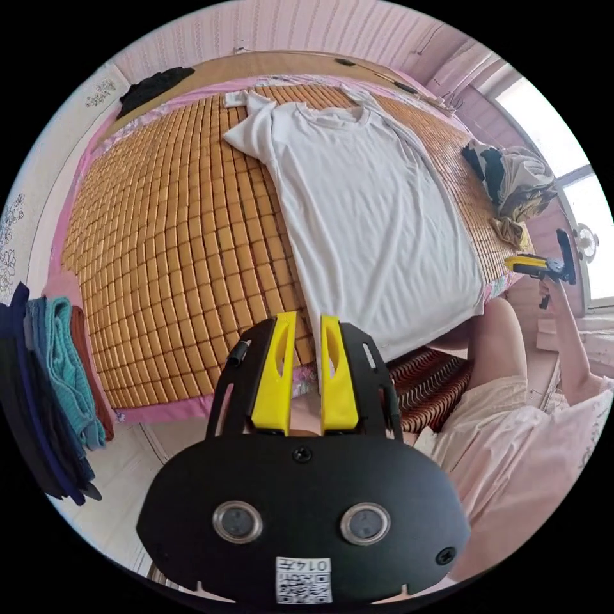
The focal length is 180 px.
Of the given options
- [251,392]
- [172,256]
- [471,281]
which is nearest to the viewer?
[251,392]

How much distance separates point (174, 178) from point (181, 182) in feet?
0.116

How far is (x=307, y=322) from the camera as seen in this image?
0.964 ft

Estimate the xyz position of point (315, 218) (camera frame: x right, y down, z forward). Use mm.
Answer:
(9, -169, 295)

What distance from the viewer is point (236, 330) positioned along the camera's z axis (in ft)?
0.907

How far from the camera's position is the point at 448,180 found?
1.273ft

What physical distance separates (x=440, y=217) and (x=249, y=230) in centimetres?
46.9

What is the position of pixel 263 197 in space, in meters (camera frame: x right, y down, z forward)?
(-0.088, -0.215, 0.289)

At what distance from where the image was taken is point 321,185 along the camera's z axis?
0.306m

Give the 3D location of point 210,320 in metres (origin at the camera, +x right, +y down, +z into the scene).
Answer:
(-0.163, 0.012, 0.269)

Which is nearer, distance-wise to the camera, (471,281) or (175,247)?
(175,247)

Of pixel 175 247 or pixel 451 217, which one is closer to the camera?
pixel 175 247

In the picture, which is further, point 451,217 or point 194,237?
point 451,217

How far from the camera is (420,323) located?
13.27 inches

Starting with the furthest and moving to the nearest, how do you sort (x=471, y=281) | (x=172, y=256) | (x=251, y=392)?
(x=471, y=281) > (x=172, y=256) > (x=251, y=392)

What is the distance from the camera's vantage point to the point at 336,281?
0.299 m

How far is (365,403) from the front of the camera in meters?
0.067

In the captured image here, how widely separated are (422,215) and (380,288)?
23.8 cm

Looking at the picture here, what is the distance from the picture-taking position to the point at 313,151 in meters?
0.310

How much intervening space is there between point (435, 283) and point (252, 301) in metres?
0.382

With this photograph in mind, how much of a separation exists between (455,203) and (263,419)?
0.678 metres

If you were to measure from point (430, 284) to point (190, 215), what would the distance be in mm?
507

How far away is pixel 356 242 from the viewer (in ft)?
1.022
